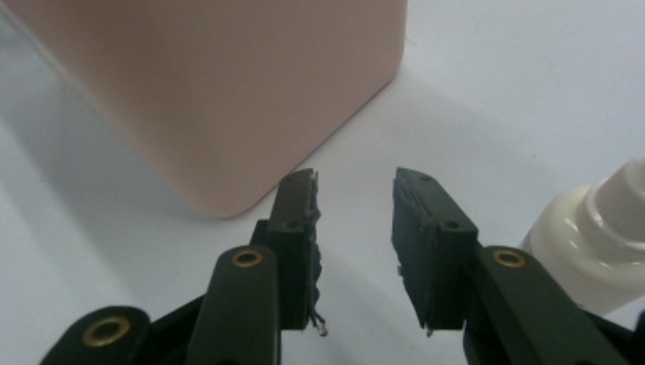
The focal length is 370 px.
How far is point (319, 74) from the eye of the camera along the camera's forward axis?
0.156 meters

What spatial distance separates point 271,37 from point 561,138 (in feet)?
0.474

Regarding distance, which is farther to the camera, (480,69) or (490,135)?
(480,69)

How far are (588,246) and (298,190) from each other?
0.242 feet

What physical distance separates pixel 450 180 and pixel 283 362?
10.6 centimetres

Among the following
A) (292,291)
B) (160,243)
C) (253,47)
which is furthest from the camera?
(160,243)

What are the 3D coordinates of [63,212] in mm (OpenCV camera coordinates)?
(-137, 16, 193)

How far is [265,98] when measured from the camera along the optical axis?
0.460 ft

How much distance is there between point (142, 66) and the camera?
0.102 meters

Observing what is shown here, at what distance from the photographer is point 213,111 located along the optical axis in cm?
12.6

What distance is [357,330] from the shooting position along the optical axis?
0.140 m

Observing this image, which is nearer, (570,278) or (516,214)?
(570,278)

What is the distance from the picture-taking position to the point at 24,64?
27.9 centimetres

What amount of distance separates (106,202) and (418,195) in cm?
17.2

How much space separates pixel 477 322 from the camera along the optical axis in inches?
2.76

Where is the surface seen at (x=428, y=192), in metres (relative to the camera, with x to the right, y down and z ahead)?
(0.026, 0.002, 0.089)

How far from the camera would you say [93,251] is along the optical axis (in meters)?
0.177

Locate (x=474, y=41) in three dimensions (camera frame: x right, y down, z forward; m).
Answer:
(0.094, -0.087, 0.223)

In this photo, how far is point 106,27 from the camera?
91mm

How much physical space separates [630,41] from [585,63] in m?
0.033

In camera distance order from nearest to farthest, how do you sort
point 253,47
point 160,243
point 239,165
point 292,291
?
point 292,291, point 253,47, point 239,165, point 160,243

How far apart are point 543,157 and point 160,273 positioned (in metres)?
0.185

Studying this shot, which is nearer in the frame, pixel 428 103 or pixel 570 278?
pixel 570 278
